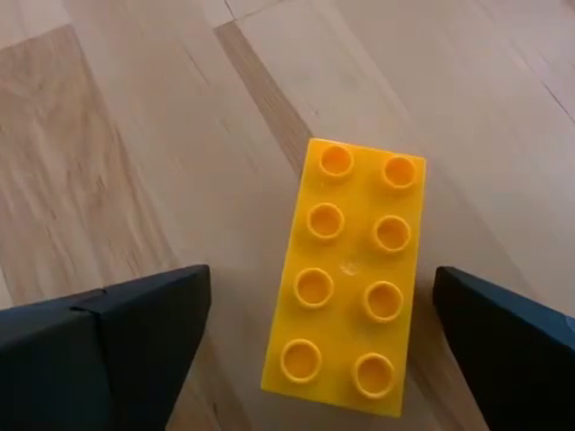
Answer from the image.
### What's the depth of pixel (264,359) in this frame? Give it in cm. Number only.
10.3

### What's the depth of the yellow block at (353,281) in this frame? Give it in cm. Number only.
8.3

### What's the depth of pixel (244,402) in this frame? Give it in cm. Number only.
10.0

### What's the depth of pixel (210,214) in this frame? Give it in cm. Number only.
11.5

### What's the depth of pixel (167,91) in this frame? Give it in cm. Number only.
12.7

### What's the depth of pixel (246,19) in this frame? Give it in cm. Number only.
13.6

